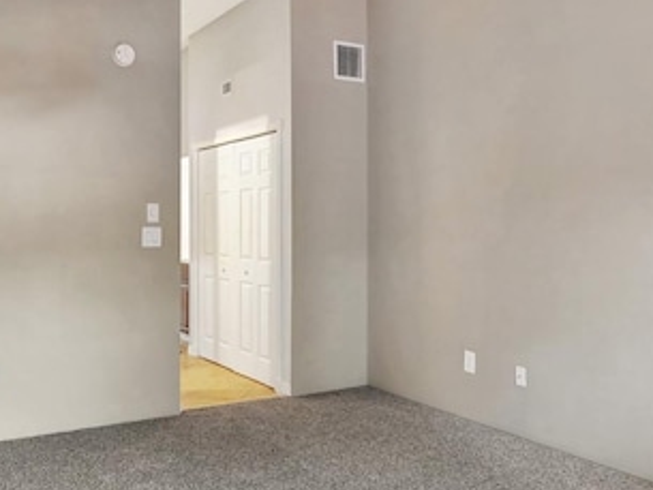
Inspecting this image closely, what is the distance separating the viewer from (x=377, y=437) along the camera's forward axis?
3.79 meters

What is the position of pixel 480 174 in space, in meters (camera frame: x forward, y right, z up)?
(4.05, 0.87, 0.41)

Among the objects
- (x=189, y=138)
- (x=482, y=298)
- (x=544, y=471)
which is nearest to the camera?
(x=544, y=471)

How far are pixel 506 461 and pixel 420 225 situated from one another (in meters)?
1.56

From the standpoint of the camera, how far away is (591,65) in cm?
346

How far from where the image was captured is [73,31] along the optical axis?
3.76 meters

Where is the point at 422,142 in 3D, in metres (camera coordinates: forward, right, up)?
(4.42, 0.60, 0.65)

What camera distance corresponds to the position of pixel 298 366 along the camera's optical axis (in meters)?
4.67

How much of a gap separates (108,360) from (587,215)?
2.72 metres

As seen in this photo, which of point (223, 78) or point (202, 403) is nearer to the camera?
point (202, 403)

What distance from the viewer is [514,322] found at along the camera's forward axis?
387cm

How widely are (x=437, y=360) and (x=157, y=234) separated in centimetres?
191

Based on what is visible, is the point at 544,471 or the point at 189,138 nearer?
the point at 544,471

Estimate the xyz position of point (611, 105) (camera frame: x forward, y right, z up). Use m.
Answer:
(3.38, 1.33, 0.66)

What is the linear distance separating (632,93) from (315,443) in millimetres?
2311

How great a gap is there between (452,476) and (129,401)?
6.29ft

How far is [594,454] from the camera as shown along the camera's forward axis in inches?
138

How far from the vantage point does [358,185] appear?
15.9ft

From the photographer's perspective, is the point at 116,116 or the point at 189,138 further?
the point at 189,138

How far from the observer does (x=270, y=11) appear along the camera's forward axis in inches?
188

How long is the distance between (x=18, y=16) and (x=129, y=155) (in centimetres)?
96

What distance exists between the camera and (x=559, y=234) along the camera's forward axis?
362 cm

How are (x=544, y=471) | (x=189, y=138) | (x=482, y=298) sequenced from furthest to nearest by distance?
1. (x=189, y=138)
2. (x=482, y=298)
3. (x=544, y=471)
